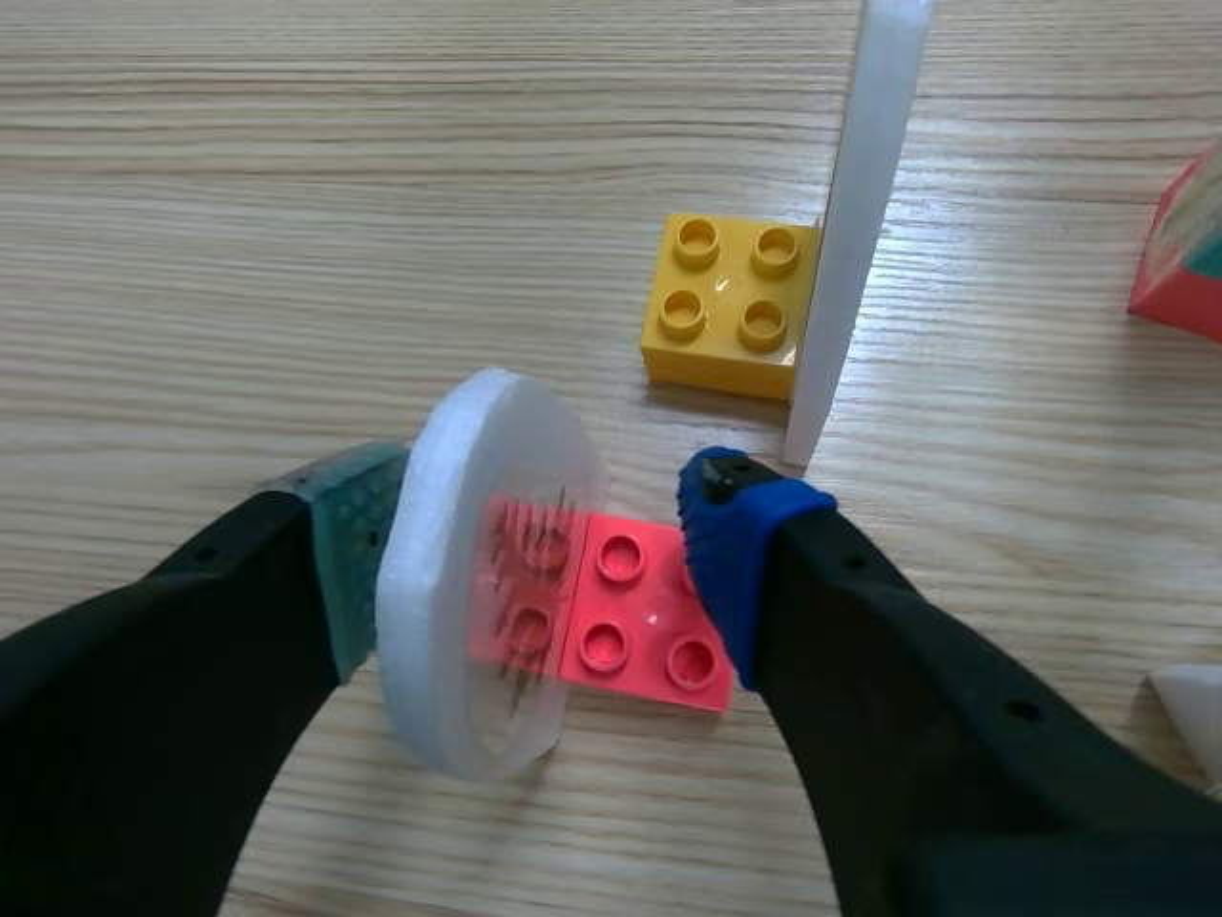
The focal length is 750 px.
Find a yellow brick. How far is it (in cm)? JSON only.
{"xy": [732, 276], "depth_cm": 15.5}
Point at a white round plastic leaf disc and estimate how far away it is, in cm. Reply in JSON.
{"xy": [493, 425], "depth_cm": 9.5}
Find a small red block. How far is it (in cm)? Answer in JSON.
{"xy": [642, 639], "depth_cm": 14.1}
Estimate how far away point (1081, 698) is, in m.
0.147
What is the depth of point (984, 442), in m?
0.162
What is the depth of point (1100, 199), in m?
0.173
